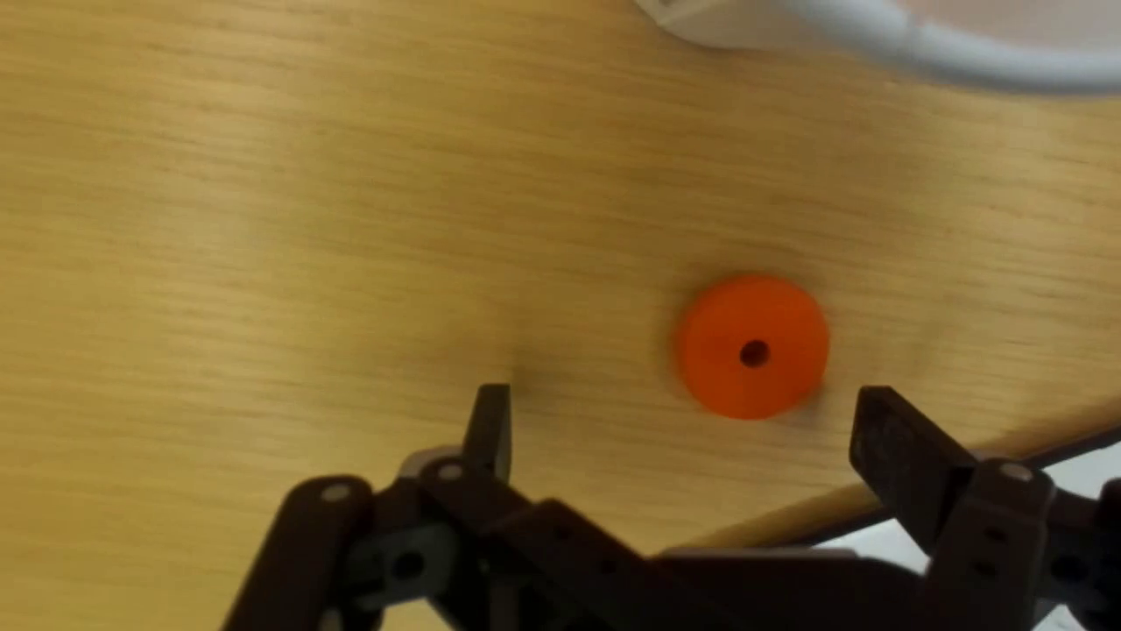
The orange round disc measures 36mm across.
